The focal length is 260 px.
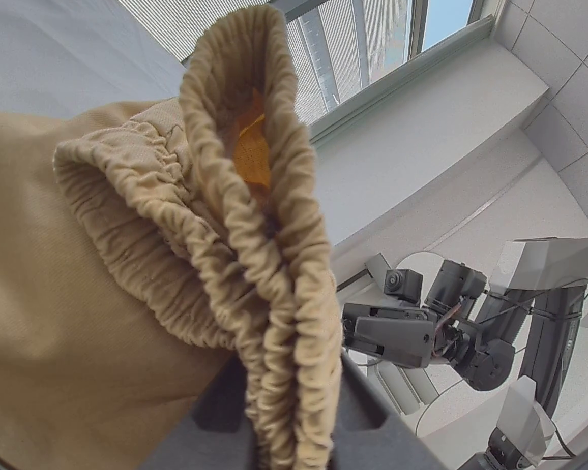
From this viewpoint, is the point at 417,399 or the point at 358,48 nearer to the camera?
the point at 358,48

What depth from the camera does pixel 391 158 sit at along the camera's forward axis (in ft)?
6.268

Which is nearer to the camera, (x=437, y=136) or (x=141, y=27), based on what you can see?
(x=141, y=27)

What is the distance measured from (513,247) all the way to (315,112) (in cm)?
184.8

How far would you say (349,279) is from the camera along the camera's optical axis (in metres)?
2.554

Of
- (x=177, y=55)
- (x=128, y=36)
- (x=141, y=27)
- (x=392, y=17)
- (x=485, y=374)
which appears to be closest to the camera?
(x=485, y=374)

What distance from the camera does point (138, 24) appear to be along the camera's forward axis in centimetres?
65.4

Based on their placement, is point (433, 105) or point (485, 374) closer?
point (485, 374)

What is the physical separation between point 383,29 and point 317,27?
24.79 inches

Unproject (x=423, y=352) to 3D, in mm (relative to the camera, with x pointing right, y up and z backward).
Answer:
(100, -94, -189)

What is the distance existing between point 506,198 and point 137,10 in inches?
130.76

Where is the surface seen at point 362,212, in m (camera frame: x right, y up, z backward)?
(0.515, 0.162, -1.951)

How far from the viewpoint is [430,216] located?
8.097ft

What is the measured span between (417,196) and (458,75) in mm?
1145

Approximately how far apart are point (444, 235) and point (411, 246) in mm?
359

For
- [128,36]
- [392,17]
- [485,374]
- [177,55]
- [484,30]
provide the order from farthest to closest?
[484,30] → [392,17] → [177,55] → [128,36] → [485,374]

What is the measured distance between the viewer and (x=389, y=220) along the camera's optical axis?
2.311m

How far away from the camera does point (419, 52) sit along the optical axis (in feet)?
6.091

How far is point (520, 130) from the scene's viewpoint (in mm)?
2276

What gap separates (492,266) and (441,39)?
7.114 ft

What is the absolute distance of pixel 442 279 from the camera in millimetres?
284

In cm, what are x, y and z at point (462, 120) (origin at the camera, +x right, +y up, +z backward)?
(138.7, 88.3, -179.4)

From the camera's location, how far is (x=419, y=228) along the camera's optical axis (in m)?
2.484
